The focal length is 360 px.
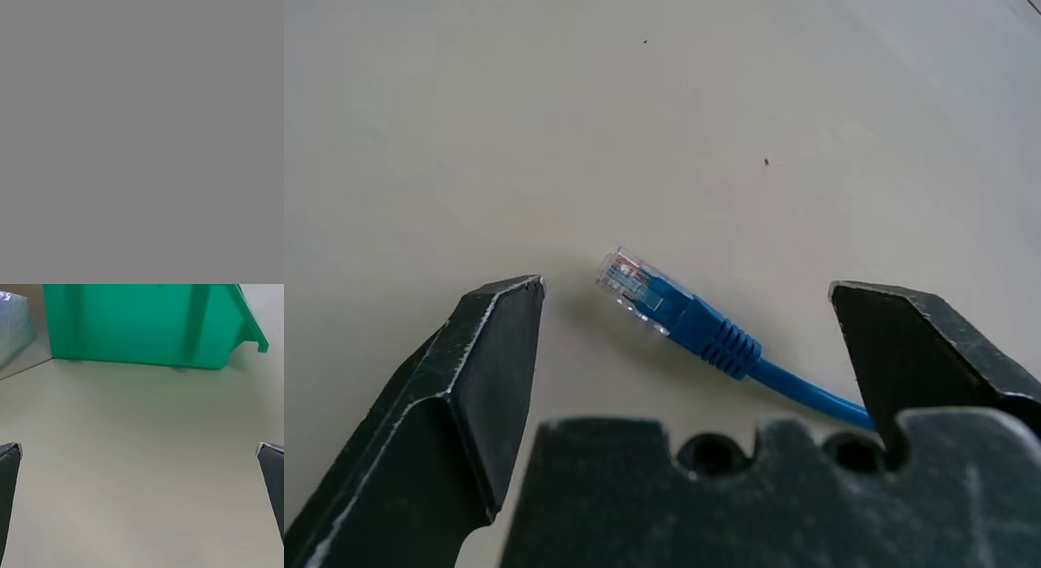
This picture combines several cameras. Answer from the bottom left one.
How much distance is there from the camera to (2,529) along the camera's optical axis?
0.274ft

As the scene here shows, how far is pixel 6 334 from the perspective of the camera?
0.264 meters

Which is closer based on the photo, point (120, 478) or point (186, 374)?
point (120, 478)

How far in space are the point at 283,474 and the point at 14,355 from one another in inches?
9.72

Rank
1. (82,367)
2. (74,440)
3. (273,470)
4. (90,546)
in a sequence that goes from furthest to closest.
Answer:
(82,367), (74,440), (90,546), (273,470)

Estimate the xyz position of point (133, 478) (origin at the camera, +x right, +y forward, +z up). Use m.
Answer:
(-0.005, 0.204, -0.030)

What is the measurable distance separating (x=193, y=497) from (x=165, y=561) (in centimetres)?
4.3

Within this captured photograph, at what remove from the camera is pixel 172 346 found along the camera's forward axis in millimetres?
282

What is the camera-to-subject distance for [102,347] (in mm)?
284

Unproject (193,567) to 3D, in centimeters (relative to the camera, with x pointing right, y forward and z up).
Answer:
(2.4, 16.6, -6.5)

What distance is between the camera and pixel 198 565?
0.547ft

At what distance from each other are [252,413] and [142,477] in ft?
0.335

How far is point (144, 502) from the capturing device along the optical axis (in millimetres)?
192

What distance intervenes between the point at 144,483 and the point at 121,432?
0.148 ft

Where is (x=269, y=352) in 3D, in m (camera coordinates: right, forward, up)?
(0.110, 0.327, 0.065)

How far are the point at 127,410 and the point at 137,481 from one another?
0.065 metres

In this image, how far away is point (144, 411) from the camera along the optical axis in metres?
0.252

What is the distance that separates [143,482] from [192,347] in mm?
127

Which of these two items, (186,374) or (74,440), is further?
(186,374)

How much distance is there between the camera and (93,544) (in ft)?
0.558

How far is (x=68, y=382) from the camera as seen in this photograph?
26.9 cm

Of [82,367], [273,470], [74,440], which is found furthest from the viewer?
[82,367]

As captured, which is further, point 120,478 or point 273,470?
point 120,478
